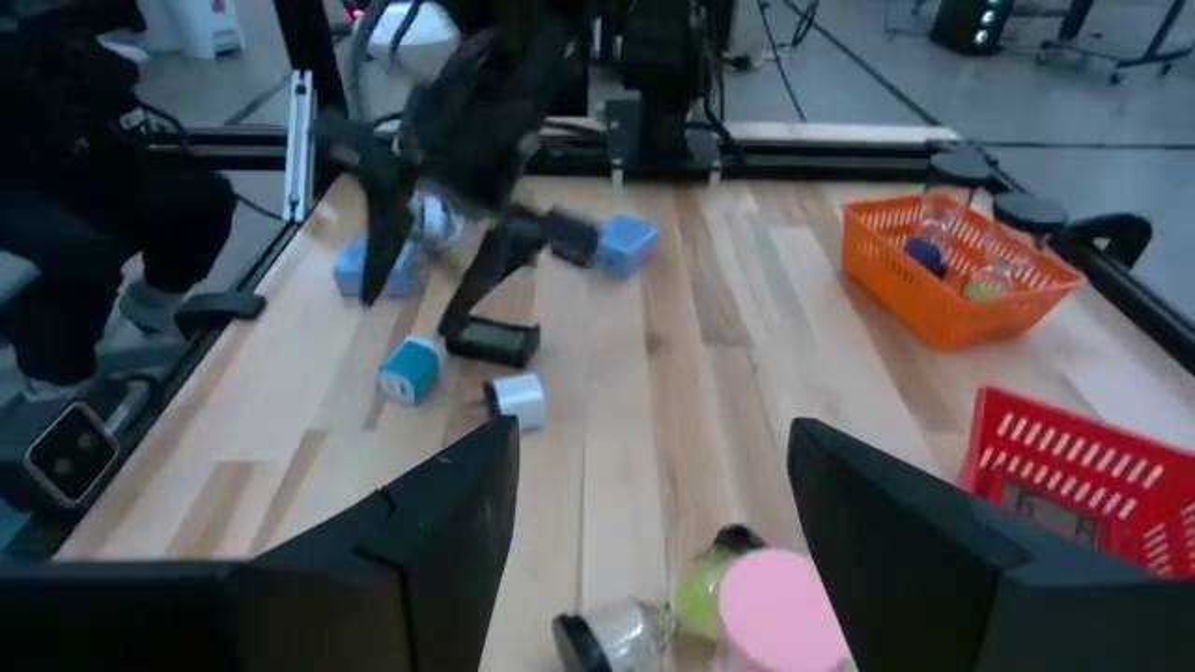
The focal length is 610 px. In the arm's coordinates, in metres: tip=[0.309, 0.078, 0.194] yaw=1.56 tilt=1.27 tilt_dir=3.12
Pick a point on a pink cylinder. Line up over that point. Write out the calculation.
Pink cylinder: pixel (781, 633)
Where the gripper would land: below the image
Gap right in the image ≈ 0.050 m
Gap up in the image ≈ 0.020 m
Image right, in the arm's axes = (cos(yaw), sin(yaw)) = (cos(1.56), sin(1.56)) = (0.011, 1.000)
Image up, in the arm's axes = (-sin(yaw), cos(yaw)) = (-1.000, 0.011)
Move = gap right × image right + gap up × image up = 0.050 × (0.011, 1.000) + 0.020 × (-1.000, 0.011) = (-0.019, 0.050) m
Target = tip + move = (0.309, 0.078) + (-0.019, 0.050) = (0.290, 0.128) m
Distance to move = √((-0.019)² + 0.050²) = 0.053 m
Lined up before moving (within 0.02 m)? 0.053 ≥ 0.02, so no
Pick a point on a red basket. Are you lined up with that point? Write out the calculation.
Red basket: pixel (1055, 465)
Where the gripper would land: below the image
Gap right in the image ≈ 0.253 m
Gap up in the image ≈ 0.152 m
Image right, in the arm's axes = (cos(yaw), sin(yaw)) = (cos(1.56), sin(1.56)) = (0.011, 1.000)
Image up, in the arm's axes = (-sin(yaw), cos(yaw)) = (-1.000, 0.011)
Move = gap right × image right + gap up × image up = 0.253 × (0.011, 1.000) + 0.152 × (-1.000, 0.011) = (-0.149, 0.255) m
Target = tip + move = (0.309, 0.078) + (-0.149, 0.255) = (0.160, 0.333) m
Distance to move = √((-0.149)² + 0.255²) = 0.295 m
Lined up (within 0.02 m)? 0.295 ≥ 0.02, so no
